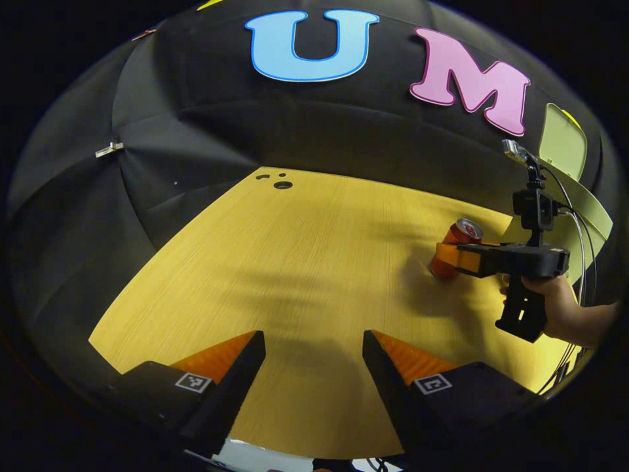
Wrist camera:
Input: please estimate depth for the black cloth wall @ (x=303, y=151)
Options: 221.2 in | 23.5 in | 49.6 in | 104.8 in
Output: 23.5 in
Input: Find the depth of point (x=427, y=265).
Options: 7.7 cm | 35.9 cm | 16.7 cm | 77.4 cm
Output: 35.9 cm
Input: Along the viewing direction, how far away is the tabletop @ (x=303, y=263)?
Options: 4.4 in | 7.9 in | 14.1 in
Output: 14.1 in
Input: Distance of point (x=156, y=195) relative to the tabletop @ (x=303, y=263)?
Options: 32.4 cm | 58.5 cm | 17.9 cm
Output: 58.5 cm
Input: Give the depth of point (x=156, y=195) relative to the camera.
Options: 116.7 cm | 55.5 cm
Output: 55.5 cm
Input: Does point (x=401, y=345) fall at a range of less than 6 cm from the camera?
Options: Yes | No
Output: No
